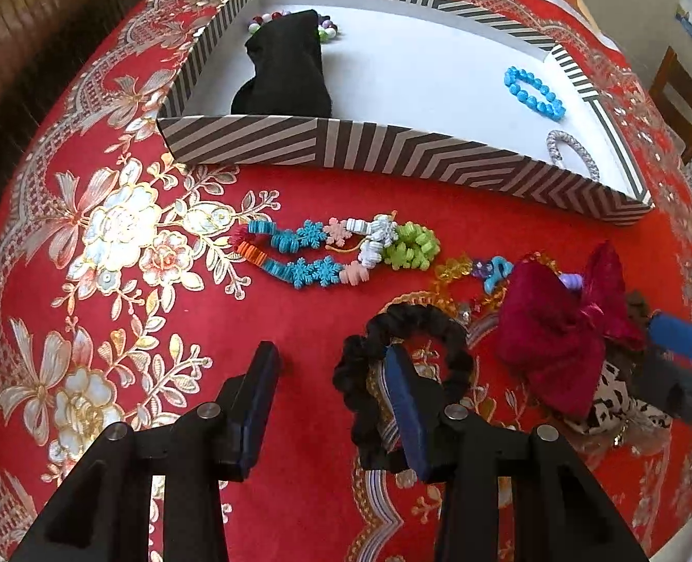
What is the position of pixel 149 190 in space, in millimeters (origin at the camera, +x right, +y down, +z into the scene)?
(-107, -50, 146)

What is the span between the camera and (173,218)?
142 mm

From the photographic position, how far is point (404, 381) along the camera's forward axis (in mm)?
99

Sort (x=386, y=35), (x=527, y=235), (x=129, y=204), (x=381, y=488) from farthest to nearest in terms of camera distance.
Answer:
(x=386, y=35), (x=527, y=235), (x=129, y=204), (x=381, y=488)

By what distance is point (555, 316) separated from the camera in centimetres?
12.3

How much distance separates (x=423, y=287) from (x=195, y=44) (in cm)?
19.4

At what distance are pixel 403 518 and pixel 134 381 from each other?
13.7 centimetres

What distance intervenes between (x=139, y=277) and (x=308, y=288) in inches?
3.31

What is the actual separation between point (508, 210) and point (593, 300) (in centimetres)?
7.2

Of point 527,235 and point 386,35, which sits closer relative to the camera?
point 527,235

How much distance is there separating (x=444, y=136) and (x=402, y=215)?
0.046 metres

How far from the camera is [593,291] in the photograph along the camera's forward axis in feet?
0.439

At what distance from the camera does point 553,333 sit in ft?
0.404

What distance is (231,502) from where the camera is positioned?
0.107m

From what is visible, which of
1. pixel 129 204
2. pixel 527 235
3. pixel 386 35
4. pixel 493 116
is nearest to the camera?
pixel 129 204

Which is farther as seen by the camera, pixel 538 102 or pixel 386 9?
pixel 386 9

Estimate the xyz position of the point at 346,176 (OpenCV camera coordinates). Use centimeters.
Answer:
(0.1, -5.5, 16.0)

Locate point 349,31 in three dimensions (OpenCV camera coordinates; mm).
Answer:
(6, -211, 209)

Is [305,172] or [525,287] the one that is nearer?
[525,287]

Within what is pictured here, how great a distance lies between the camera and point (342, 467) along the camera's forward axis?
4.63 inches

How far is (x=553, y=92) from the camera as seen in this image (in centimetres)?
21.1

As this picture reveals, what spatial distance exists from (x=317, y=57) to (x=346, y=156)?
3.35 inches

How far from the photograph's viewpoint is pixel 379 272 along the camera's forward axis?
145mm
